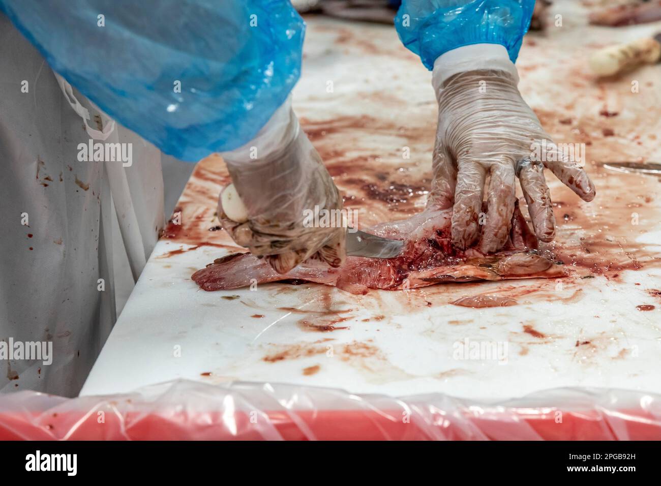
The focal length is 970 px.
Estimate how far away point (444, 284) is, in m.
0.932
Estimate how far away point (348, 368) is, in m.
0.818
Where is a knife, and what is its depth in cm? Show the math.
Pixel: (352, 235)
Opposite edges: (220, 200), (398, 252)
Apparent size = √((398 − 220)² + (252 − 200)²) = 185 px
Actual size ≈ 17.7 cm
Distance = focal length × actual size ÷ apparent size = 970 × 17.7 ÷ 185 = 92.8 cm
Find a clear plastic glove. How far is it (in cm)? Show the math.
Pixel: (493, 149)
Opposite edges: (463, 48), (505, 241)
Apparent size = √((505 − 463)² + (241 − 48)²) = 198 px
Actual size ≈ 20.0 cm
Distance = focal length × actual size ÷ apparent size = 970 × 20.0 ÷ 198 = 98.0 cm
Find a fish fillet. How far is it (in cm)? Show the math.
Pixel: (403, 268)
Opposite edges: (194, 276), (559, 263)
Apparent size = √((559 − 194)² + (276 − 263)²) = 365 px
Actual size ≈ 35.7 cm
Distance = focal length × actual size ÷ apparent size = 970 × 35.7 ÷ 365 = 94.9 cm
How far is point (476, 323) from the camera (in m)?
0.872
